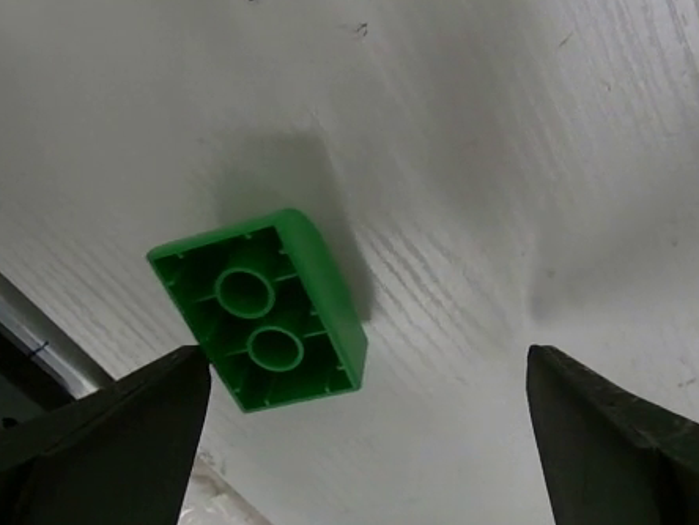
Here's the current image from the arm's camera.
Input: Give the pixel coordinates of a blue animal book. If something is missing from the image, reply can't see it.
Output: can't see it
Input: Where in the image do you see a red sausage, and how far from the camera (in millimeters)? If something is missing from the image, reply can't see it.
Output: can't see it
Input: Give a pixel on a green brick, and its distance along the optical axis in millimeters. If something is missing from the image, reply can't see it.
Output: (265,317), 142 millimeters
